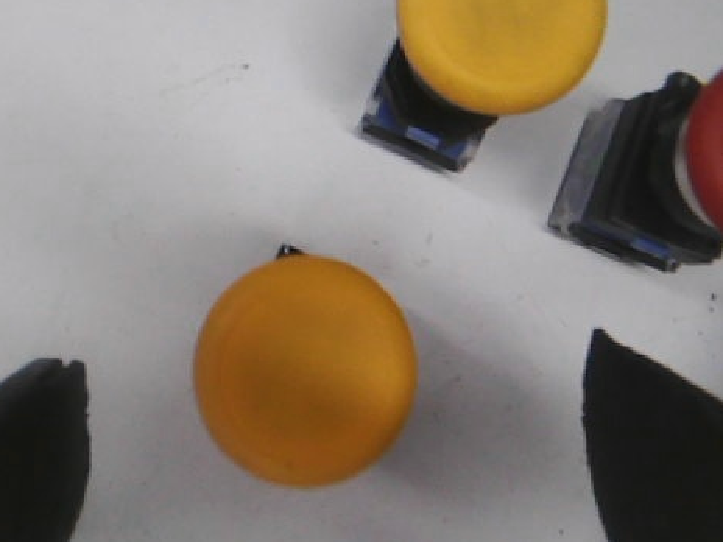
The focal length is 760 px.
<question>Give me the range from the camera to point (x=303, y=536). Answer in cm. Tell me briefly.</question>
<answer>I'd estimate 20.5 cm.</answer>
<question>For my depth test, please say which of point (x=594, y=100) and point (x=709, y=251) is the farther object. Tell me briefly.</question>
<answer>Probably point (x=594, y=100).</answer>
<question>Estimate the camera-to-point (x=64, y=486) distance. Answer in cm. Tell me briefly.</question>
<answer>Around 9.7 cm.</answer>
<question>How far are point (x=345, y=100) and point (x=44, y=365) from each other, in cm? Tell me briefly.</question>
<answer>That's roughly 13.0 cm.</answer>
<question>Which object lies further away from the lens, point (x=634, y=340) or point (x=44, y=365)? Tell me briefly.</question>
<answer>Looks like point (x=634, y=340).</answer>
